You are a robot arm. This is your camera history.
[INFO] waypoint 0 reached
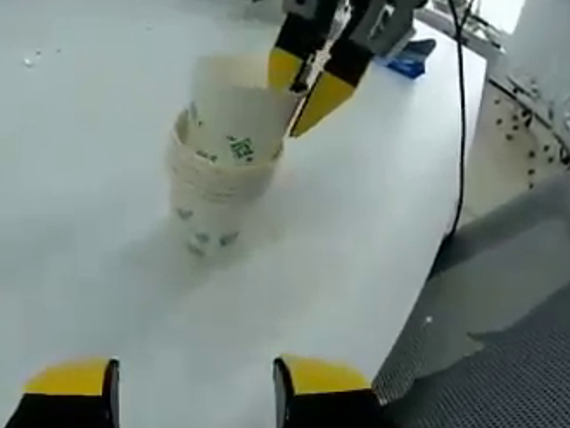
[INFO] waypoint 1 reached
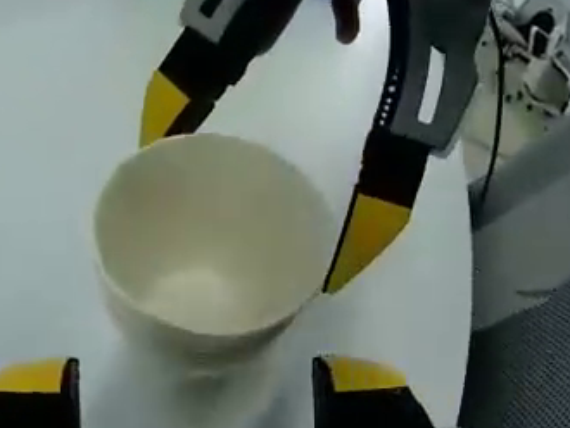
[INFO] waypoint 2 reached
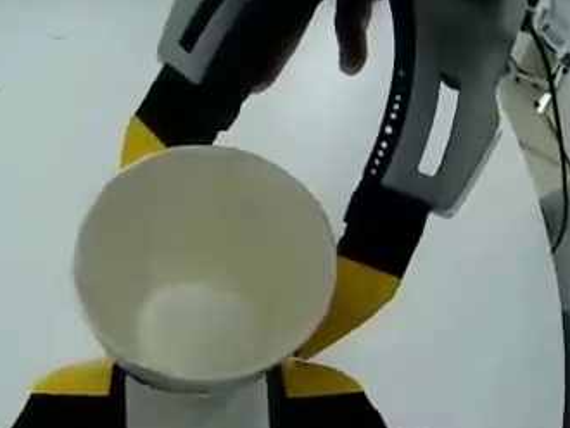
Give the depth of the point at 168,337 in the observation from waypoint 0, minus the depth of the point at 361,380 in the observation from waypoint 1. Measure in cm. 14.3 cm
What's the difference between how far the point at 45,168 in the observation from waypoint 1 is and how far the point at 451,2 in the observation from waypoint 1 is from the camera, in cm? 14.3 cm
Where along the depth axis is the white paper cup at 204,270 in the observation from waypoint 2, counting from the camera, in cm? 11.0 cm
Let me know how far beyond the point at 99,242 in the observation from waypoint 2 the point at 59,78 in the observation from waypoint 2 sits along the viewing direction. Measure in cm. 21.1 cm
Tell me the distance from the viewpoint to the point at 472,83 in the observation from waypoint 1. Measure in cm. 10.8 cm
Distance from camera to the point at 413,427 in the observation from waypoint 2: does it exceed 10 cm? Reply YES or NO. YES
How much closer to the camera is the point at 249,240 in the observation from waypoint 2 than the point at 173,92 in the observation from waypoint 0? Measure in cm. 33.9 cm
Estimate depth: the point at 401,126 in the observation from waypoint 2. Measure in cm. 9.5 cm
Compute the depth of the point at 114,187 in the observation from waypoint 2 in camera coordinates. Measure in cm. 9.6 cm
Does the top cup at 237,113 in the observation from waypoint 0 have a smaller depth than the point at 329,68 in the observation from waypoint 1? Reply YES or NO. YES
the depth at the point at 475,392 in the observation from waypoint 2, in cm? 20.8 cm
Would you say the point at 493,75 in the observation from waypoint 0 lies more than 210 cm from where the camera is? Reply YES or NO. YES
